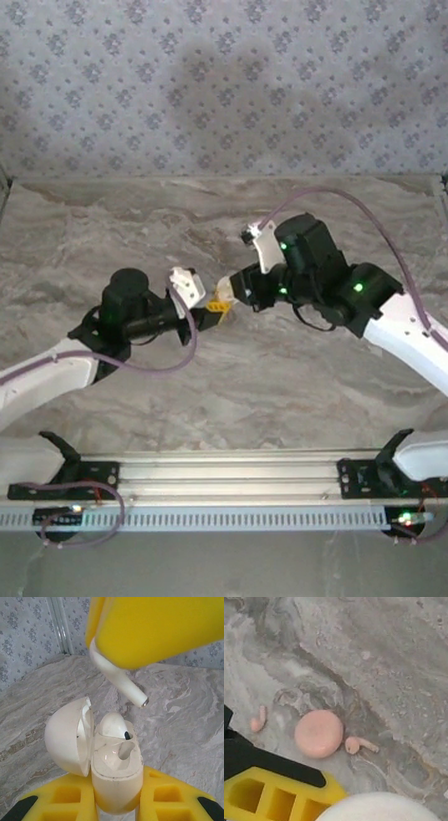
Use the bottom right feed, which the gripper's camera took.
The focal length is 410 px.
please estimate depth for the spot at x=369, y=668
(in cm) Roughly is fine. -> 44 cm from the camera.
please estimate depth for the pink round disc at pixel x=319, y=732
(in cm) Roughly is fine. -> 40 cm from the camera.
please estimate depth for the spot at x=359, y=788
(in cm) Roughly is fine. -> 38 cm from the camera.
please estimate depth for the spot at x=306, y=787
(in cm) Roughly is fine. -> 14 cm from the camera.
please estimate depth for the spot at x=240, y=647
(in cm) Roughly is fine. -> 52 cm from the camera.
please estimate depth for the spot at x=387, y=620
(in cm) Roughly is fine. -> 46 cm from the camera.
